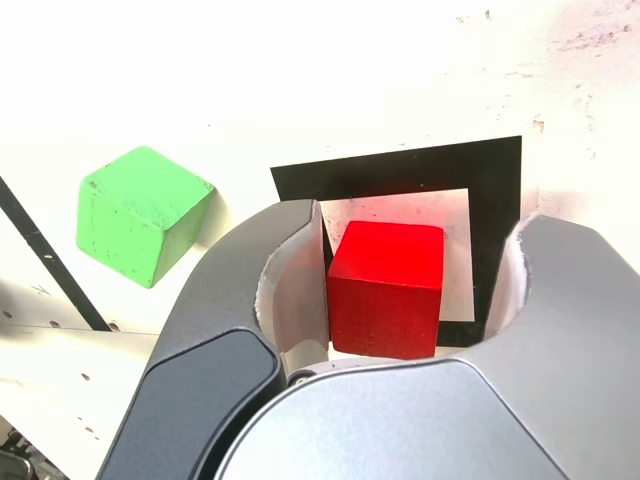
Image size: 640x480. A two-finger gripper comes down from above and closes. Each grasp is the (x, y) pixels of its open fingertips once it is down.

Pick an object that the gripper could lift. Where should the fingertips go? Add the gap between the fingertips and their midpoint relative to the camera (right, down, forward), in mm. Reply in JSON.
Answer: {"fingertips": [[117, 140], [189, 262]], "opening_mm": 67, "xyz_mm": [-77, -16, 186]}

